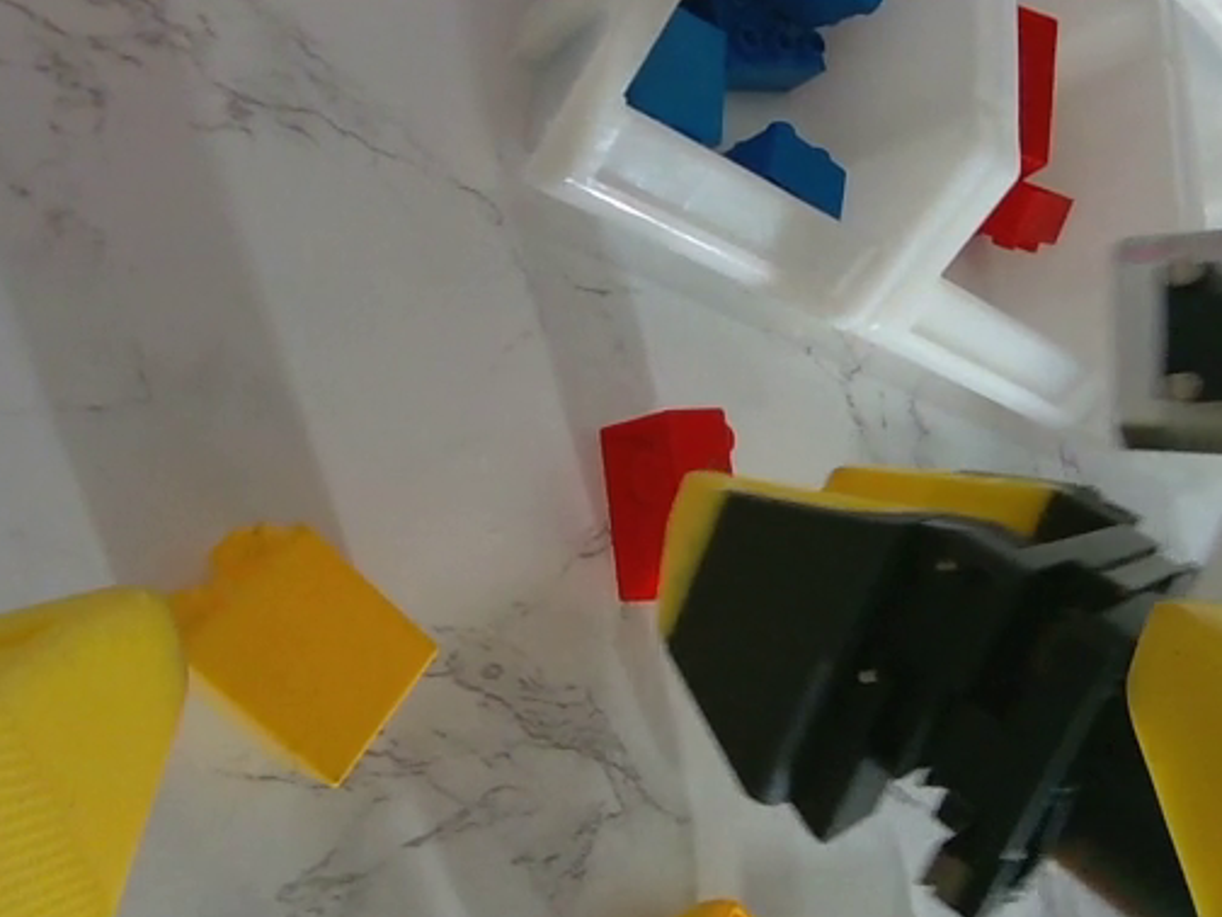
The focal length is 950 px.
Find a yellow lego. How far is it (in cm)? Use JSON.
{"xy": [297, 644], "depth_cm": 17.5}
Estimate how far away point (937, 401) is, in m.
0.363
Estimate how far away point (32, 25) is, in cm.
19.9
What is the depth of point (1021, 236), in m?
0.369
